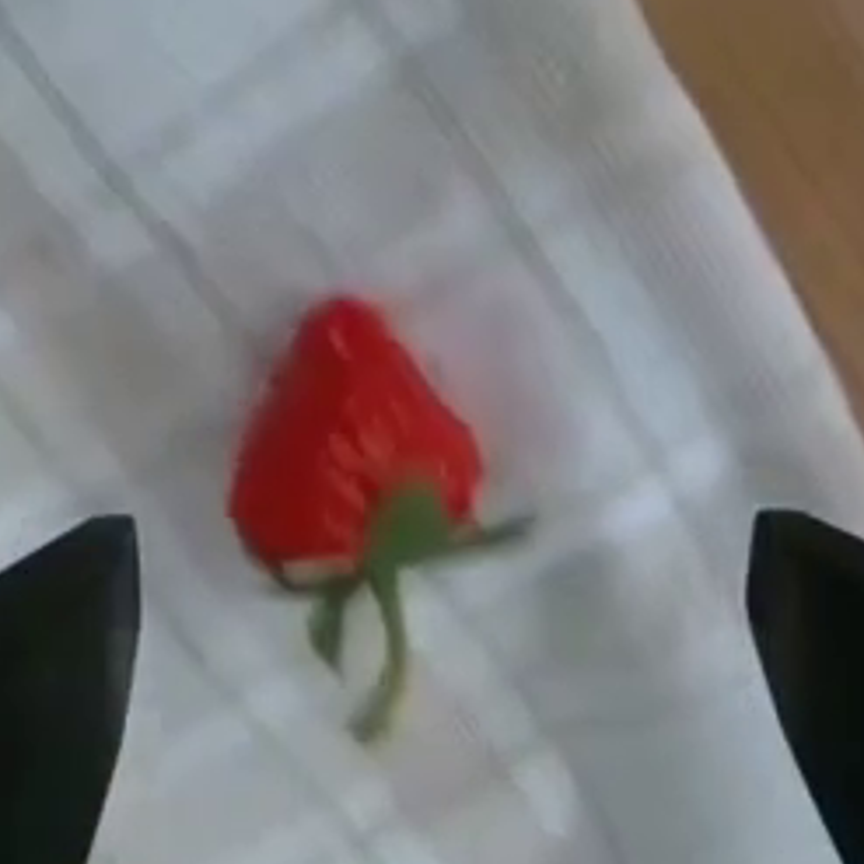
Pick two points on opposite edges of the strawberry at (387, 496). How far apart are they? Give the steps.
Physical span ≈ 3.0 cm
Opposite edges: (270, 568), (476, 442)
Apparent span = √((476 - 270)² + (568 - 442)²) = 241 px
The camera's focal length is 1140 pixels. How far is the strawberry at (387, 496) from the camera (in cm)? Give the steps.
Distance from the camera = focal length × physical span / apparent span = 1140 × 3.0 / 241 = 14.2 cm
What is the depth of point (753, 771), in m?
0.175
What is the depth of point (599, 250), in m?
0.147
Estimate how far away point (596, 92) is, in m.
0.139
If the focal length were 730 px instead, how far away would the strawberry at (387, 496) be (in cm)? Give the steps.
Distance from the camera = focal length × physical span / apparent span = 730 × 3.0 / 241 = 9.1 cm
